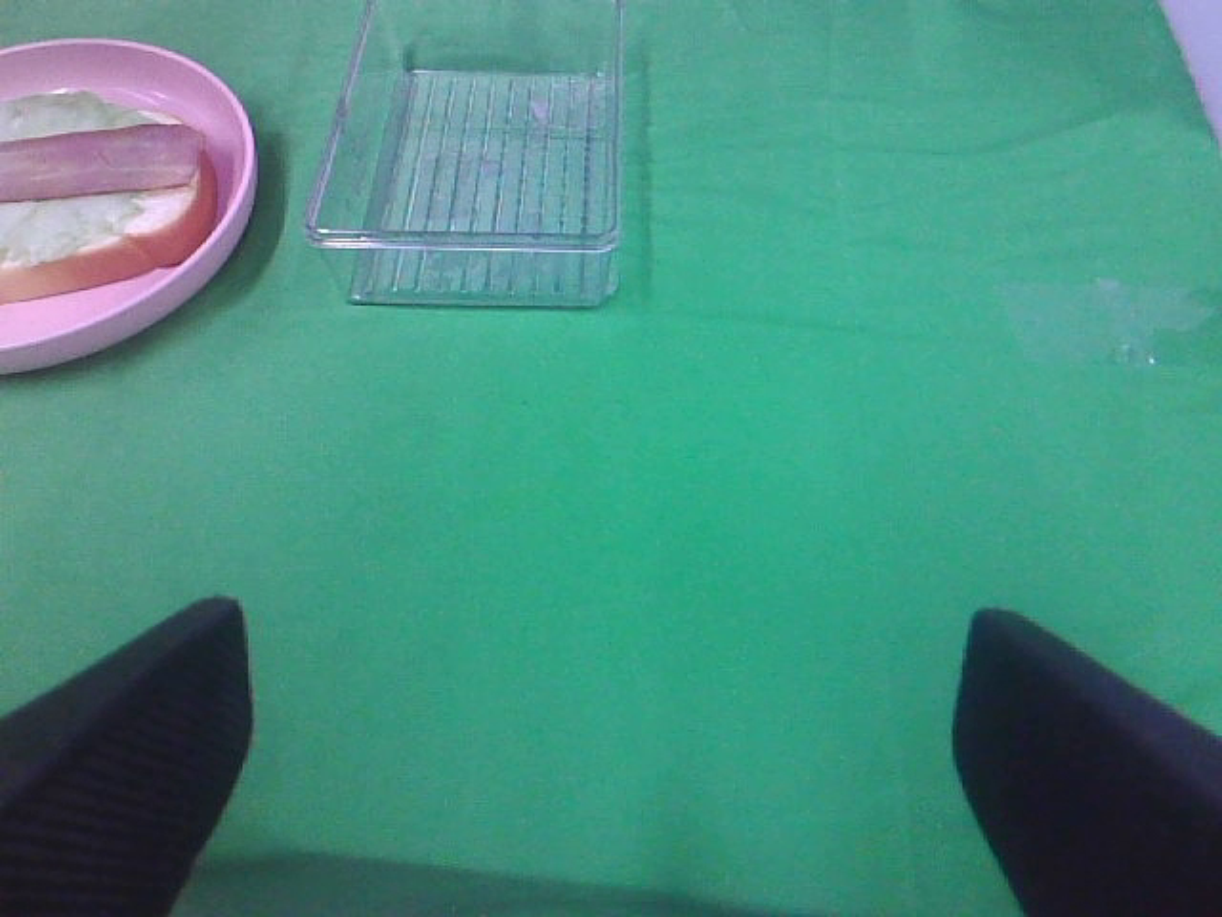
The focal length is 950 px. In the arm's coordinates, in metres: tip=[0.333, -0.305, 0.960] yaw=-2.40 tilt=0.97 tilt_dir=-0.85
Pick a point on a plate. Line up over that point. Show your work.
Plate: pixel (52, 329)
Where the gripper would land: (578, 916)
Gap right in the picture ~ -0.227 m
Gap up in the picture ~ 0.230 m
Picture right, in the arm's axes = (cos(yaw), sin(yaw)) = (cos(-2.40), sin(-2.40)) = (-0.737, -0.675)
Picture up, in the arm's axes = (-sin(yaw), cos(yaw)) = (0.675, -0.737)
Move = gap right * picture right + gap up * picture up = -0.227 * (-0.737, -0.675) + 0.230 * (0.675, -0.737) = (0.323, -0.016) m
Goal = tip + move = (0.333, -0.305) + (0.323, -0.016) = (0.656, -0.321) m
Distance to move = sqrt(0.323**2 + (-0.016)**2) = 0.323 m
Lined up to begin with (within 0.02 m)? 0.323 >= 0.02, so no
